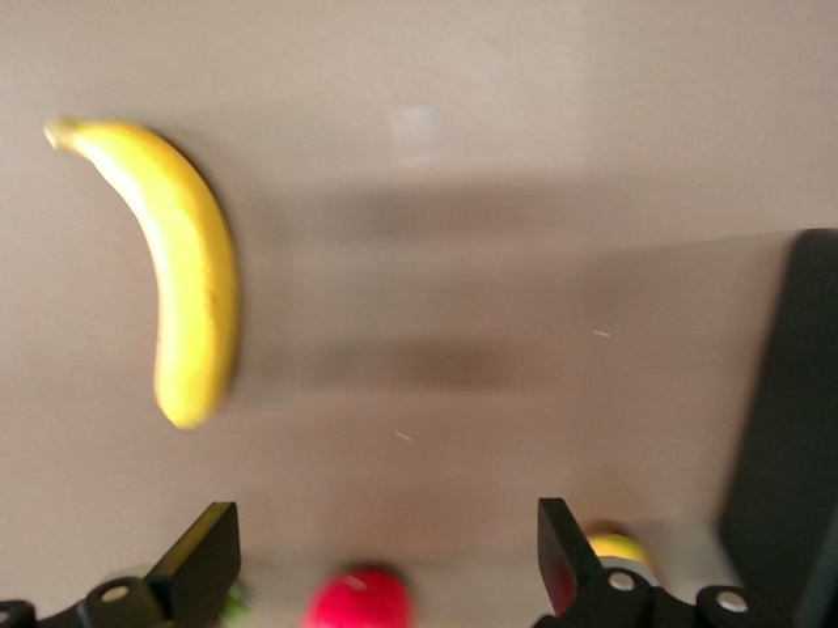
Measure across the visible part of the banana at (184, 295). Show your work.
True size ~ 16.8 cm
Edges: (112, 122), (225, 392)
Apparent size = sqrt((225 - 112)**2 + (392 - 122)**2) = 293 px
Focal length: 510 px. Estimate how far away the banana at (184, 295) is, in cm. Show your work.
Depth = focal length * true size / apparent size = 510 * 16.8 / 293 = 29.2 cm
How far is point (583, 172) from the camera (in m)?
0.275
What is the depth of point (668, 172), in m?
0.272
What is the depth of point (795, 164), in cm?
26.6
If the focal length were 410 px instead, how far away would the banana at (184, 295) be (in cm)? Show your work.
Depth = focal length * true size / apparent size = 410 * 16.8 / 293 = 23.5 cm
